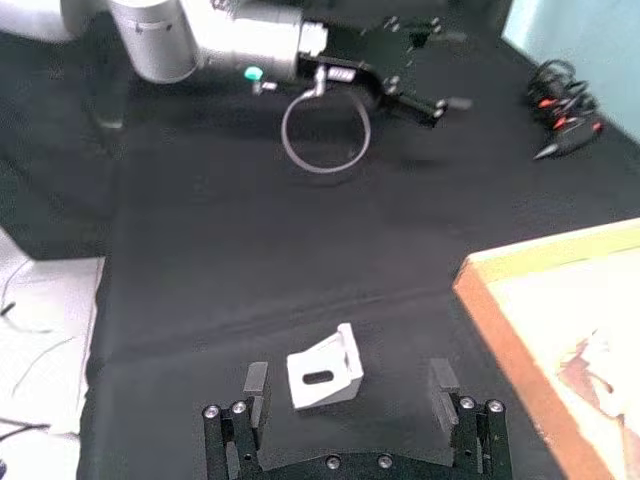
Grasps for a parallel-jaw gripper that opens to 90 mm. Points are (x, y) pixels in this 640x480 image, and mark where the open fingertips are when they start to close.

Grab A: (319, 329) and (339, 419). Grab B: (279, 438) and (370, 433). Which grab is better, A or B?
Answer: A

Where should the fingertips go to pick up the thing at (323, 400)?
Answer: [[318, 329], [348, 419]]

